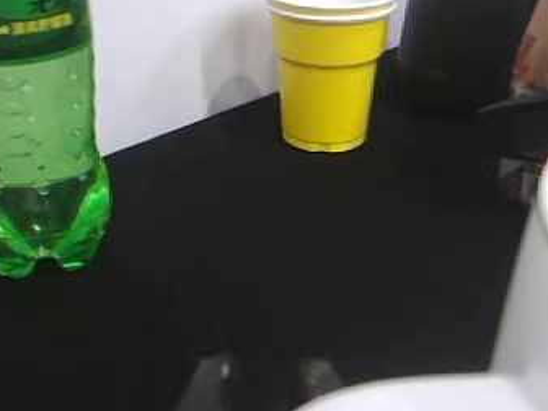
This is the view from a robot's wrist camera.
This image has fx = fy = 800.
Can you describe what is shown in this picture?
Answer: A green plastic bottle and a yellow cup with a white rim stand on a black surface in front of a white wall, with a blurry white shape in the lower right corner.
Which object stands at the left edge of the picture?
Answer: A green plastic bottle
From the camera, how far is the spot at pixel 74,392 (inches)?
Answer: approximately 10.5 inches
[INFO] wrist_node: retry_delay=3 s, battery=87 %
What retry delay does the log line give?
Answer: The retry delay is 3 s.
In terms of distance from the camera, does the green bottle @ 4,51 exceed the spot at pixel 313,180? Return a boolean.
Answer: false
